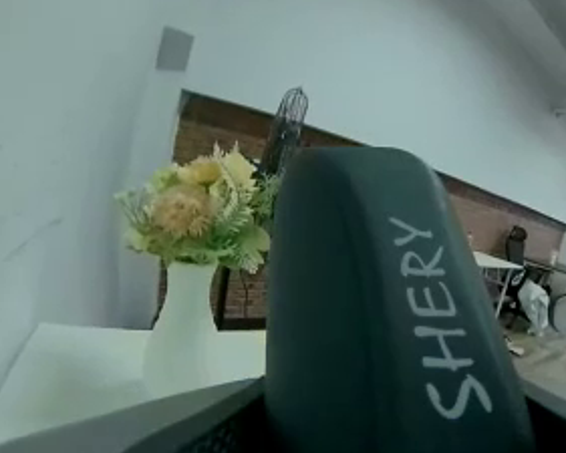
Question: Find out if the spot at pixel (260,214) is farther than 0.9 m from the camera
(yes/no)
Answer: no

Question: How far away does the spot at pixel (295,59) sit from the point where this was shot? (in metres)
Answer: 1.69

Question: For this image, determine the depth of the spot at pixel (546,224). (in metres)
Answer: 3.16

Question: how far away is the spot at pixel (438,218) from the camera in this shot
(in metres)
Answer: 0.09

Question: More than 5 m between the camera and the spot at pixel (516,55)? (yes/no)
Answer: no

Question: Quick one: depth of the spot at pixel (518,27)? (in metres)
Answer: 1.98

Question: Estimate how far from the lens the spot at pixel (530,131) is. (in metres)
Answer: 2.51

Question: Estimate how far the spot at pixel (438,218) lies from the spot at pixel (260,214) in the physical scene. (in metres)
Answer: 0.28

